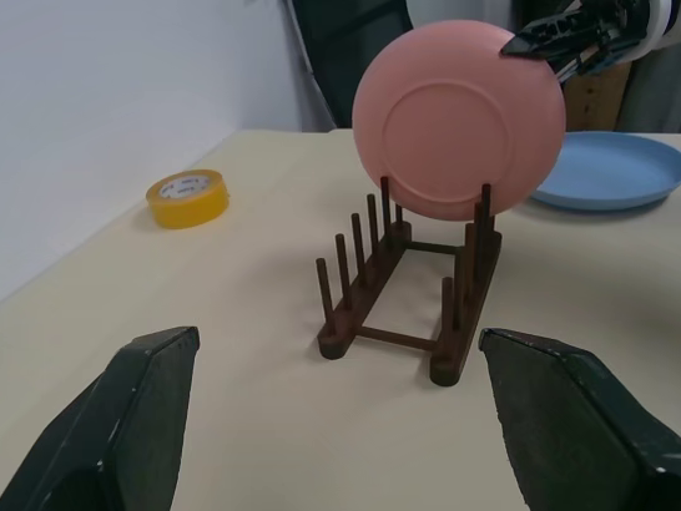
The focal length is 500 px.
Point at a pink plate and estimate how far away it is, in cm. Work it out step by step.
Location: (453, 117)
Opposite edges: (380, 52), (534, 189)
Span in the image = sqrt((534 - 380)^2 + (189 - 52)^2) = 206 px
True span: about 16.0 cm
Depth = focal length * true span / span in the image = 500 * 16.0 / 206 = 38.8 cm
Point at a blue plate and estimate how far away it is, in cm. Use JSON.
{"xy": [635, 177], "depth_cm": 55.0}
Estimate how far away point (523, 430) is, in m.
0.086
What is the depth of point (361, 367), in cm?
39.5
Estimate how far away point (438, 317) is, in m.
0.424
